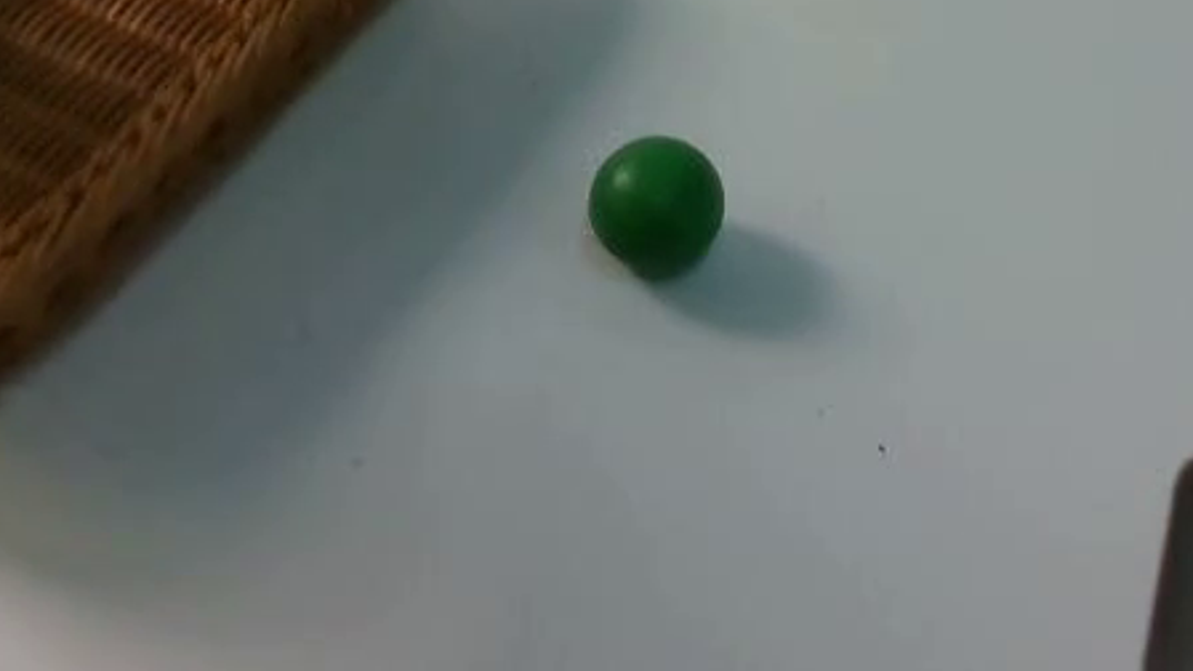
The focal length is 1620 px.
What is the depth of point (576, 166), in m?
0.57
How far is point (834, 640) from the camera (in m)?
0.45
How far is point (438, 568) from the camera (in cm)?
45.8
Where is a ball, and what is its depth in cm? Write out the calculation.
Location: (659, 206)
Edges: (613, 256), (702, 153)
Span in pixels = √((702 − 613)² + (256 − 153)²) = 136 px
Physical span ≈ 4.4 cm
Depth = focal length × physical span / span in pixels = 1620 × 4.4 / 136 = 52.4 cm
